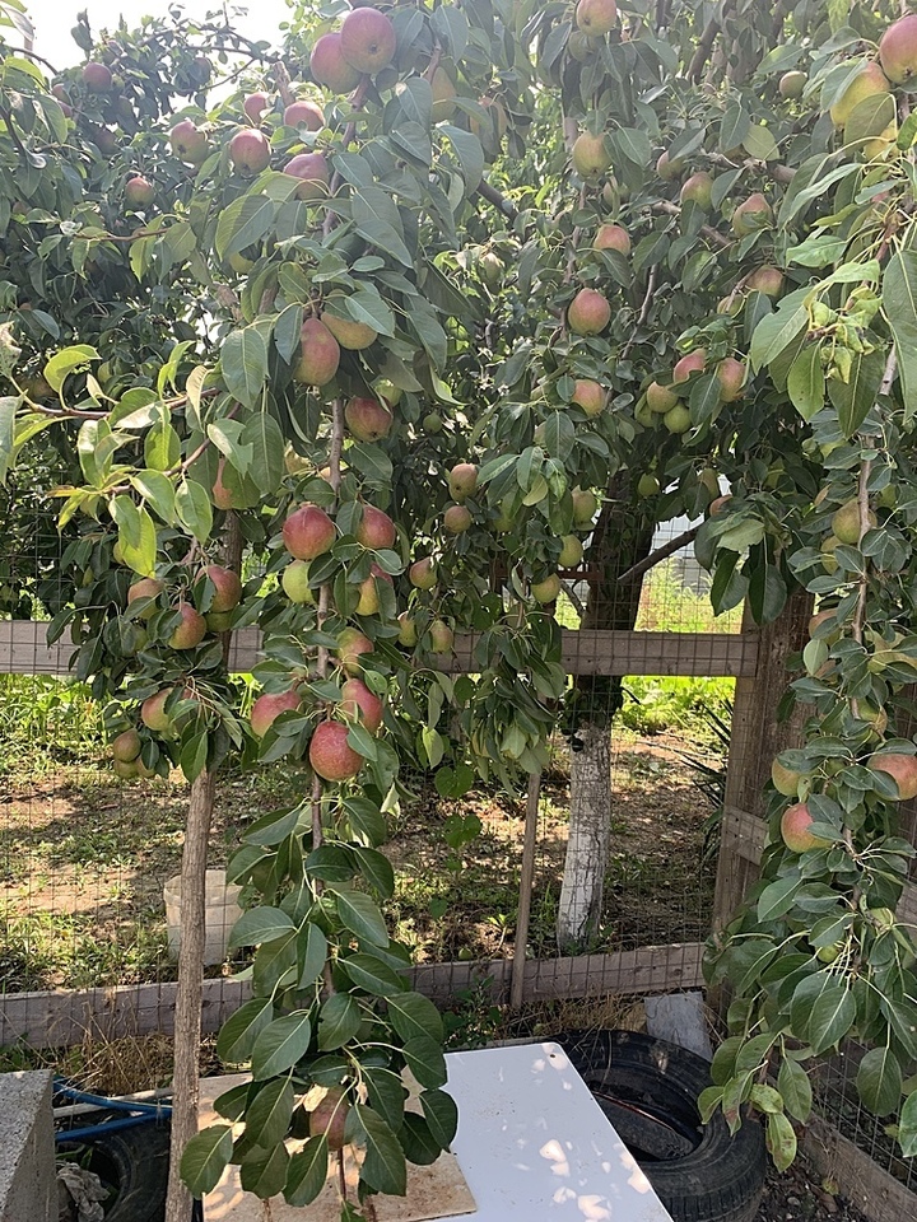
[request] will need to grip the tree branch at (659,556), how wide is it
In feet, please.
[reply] About 0.1 feet, judging by the image.
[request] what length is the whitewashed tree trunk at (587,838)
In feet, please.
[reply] Around 2.2 feet long.
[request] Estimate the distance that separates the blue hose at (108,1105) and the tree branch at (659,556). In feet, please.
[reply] About 6.1 feet apart.
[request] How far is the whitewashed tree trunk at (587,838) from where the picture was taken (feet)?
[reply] I'd estimate 10.9 feet.
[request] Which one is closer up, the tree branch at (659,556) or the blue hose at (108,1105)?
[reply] The blue hose is closer to the camera.
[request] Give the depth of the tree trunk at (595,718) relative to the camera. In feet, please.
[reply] Somewhere near 10.9 feet.
